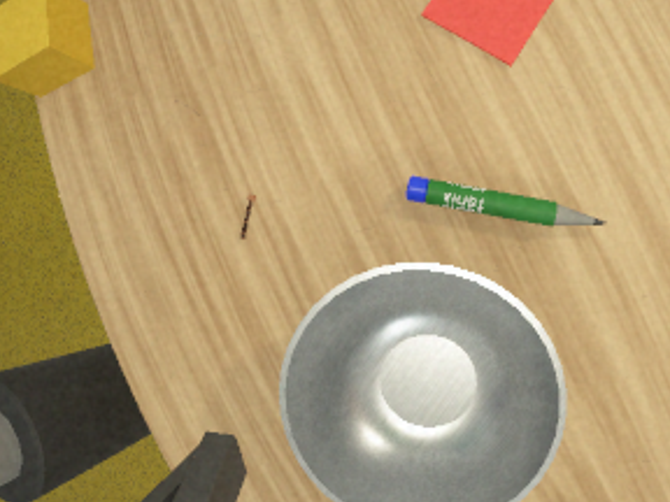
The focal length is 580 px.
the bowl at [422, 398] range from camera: 286 millimetres
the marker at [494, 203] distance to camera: 267 millimetres
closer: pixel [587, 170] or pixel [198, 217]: pixel [587, 170]
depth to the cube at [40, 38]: 290 millimetres
